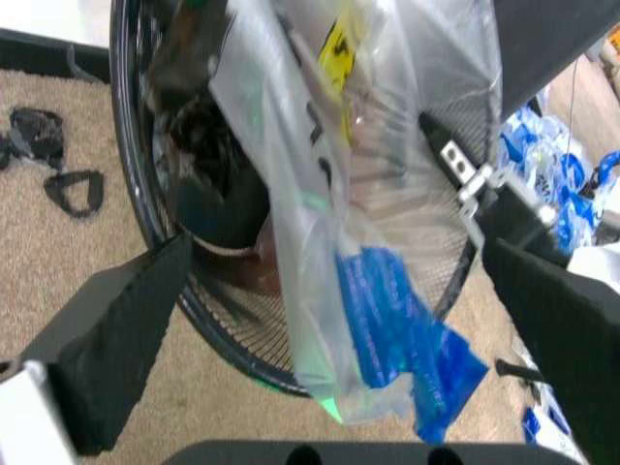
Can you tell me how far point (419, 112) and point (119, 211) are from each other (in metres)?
0.41

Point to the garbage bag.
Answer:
(387, 329)

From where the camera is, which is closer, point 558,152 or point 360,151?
point 360,151

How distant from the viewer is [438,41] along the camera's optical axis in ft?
0.74

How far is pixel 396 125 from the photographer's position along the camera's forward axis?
25.1cm

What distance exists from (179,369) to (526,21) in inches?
30.63

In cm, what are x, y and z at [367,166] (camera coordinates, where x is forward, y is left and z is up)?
(25.3, -4.6, 4.1)

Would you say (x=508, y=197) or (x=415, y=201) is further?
(x=415, y=201)

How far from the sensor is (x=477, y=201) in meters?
0.21

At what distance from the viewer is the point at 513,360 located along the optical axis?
811 mm

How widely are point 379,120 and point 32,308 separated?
41.9 centimetres

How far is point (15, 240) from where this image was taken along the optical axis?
373 millimetres

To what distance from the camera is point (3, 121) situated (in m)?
0.41

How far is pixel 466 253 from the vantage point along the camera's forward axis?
0.721ft

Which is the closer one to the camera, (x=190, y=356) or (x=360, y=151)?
(x=360, y=151)

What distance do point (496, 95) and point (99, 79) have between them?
537mm

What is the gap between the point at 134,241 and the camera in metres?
0.45

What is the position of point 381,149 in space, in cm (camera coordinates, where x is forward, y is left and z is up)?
(25.3, -5.7, 5.0)

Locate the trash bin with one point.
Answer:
(228,335)
